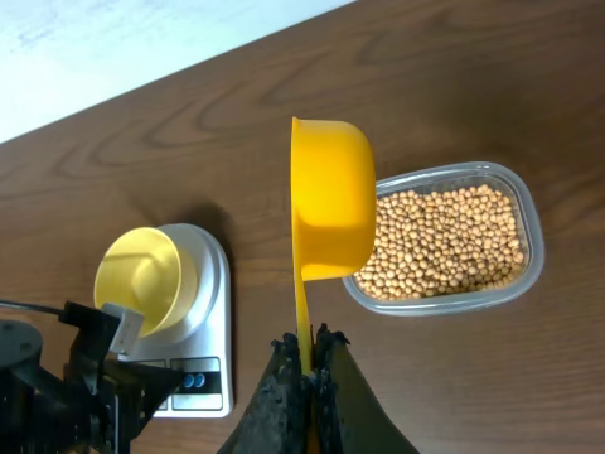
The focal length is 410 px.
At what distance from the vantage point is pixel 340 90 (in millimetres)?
500

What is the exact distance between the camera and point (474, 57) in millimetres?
444

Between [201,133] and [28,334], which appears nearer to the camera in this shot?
[28,334]

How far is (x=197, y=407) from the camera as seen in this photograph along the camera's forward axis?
1.447ft

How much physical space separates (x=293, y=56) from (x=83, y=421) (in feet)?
1.56

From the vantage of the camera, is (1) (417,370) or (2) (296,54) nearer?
(1) (417,370)

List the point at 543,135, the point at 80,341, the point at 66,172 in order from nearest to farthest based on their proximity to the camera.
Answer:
the point at 80,341
the point at 543,135
the point at 66,172

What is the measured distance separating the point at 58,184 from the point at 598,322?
737mm

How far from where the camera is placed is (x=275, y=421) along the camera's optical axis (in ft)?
0.20

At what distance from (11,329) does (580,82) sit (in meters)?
0.55

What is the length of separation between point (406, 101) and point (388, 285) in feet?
0.75

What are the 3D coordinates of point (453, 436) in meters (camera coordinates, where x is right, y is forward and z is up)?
(0.131, 0.356, -0.183)

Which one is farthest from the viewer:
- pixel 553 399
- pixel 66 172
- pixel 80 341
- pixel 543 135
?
pixel 66 172

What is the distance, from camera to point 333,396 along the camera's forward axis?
0.220 ft

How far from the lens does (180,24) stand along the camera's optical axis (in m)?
0.54

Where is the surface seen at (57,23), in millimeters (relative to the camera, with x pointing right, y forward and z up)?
(-320, 523, 265)

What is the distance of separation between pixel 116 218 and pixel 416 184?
0.43m

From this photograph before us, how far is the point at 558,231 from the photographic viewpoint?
1.208 ft

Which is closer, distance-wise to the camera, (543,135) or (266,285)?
(543,135)

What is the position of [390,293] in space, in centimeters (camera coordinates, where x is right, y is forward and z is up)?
(7.3, 34.5, -5.5)

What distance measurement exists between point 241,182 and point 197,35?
0.22 meters

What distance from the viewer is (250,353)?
0.45 meters

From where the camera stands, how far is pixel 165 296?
465 mm
